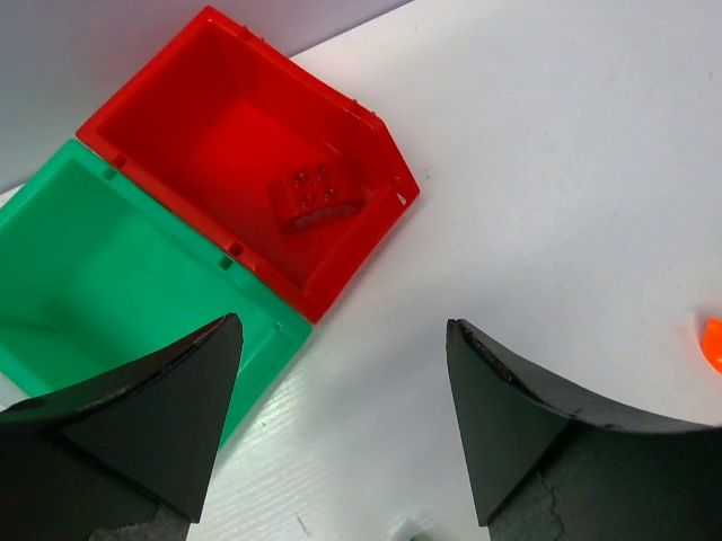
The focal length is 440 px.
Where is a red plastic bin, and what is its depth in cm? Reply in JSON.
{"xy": [272, 162], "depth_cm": 34.1}
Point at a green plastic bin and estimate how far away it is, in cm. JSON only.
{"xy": [108, 278], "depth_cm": 31.8}
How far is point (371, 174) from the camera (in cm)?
30.6
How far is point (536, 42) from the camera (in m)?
0.376
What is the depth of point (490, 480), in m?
0.102
